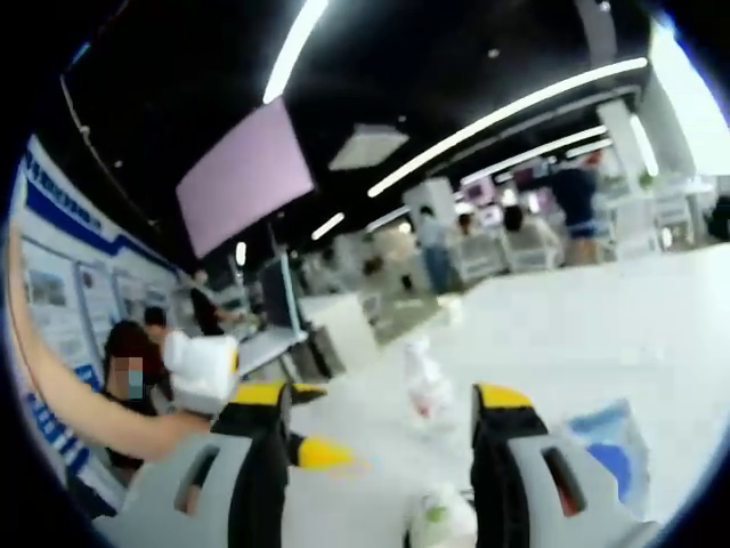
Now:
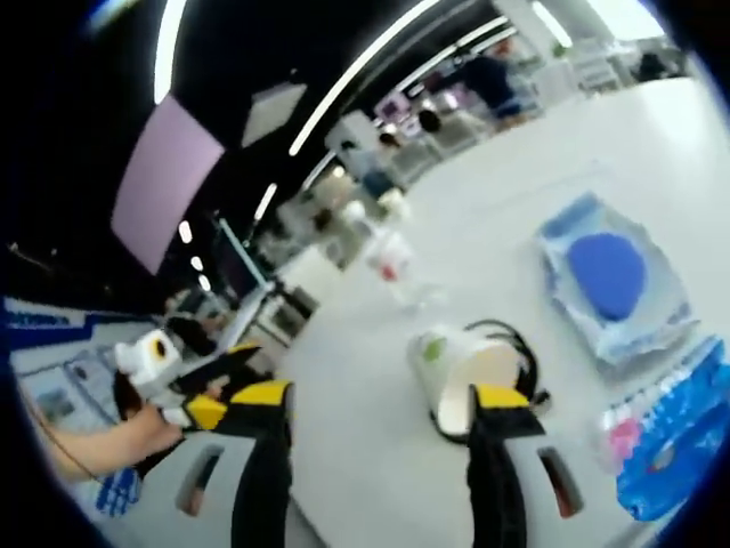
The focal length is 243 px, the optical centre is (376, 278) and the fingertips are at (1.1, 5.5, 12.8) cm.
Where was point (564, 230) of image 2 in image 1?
[586, 429]
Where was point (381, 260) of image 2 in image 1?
[421, 401]
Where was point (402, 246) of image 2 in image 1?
[447, 392]
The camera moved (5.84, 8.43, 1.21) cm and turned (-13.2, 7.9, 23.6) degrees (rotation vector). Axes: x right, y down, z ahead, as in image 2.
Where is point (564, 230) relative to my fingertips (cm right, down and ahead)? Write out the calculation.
Match in image 1: (586, 429)
Lens distortion: too large to triangulate
Depth ≈ 22.1 cm
Right of the camera ≈ 22.3 cm
Down from the camera ≈ -5.8 cm
From the fingertips = (right, down, depth) − fingertips = (22.3, -5.8, 22.1) − (1.1, 5.5, 12.8) = (21.2, -11.3, 9.3) cm
Between the fingers? no
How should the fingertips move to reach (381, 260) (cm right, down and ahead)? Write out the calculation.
Match in image 1: (421, 401)
Lens distortion: too large to triangulate
Depth ≈ 30.8 cm
Right of the camera = (x − centre x) × depth / focal length = (381 − 376) × 30.8 / 243 = 0.6 cm
Down from the camera = (y − centre y) × depth / focal length = (260 − 278) × 30.8 / 243 = -2.3 cm
From the fingertips = (right, down, depth) − fingertips = (0.6, -2.3, 30.8) − (1.1, 5.5, 12.8) = (-0.5, -7.8, 18.0) cm
Between the fingers? no
